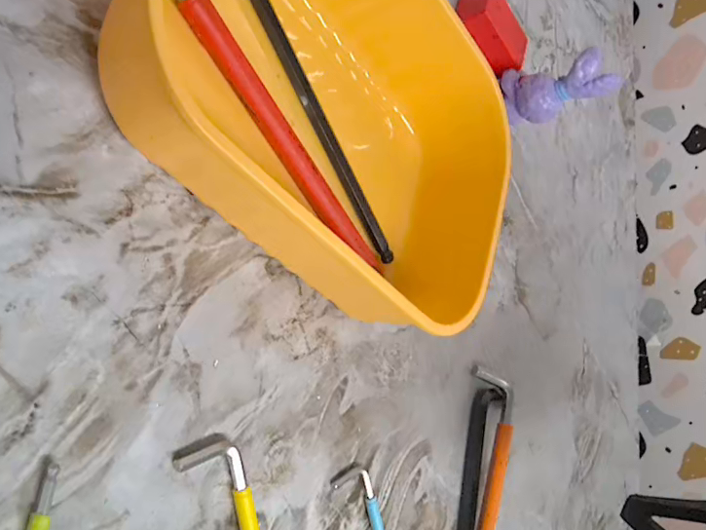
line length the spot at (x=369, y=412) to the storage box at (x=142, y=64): 23.7 cm.
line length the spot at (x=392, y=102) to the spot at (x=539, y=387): 28.0 cm.
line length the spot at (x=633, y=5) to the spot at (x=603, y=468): 52.5 cm.
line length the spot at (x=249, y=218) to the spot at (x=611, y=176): 53.0 cm.
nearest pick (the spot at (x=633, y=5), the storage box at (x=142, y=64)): The storage box at (x=142, y=64).
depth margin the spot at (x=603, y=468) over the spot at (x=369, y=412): 26.2 cm.
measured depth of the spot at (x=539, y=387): 57.3 cm.
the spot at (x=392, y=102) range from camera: 42.1 cm.
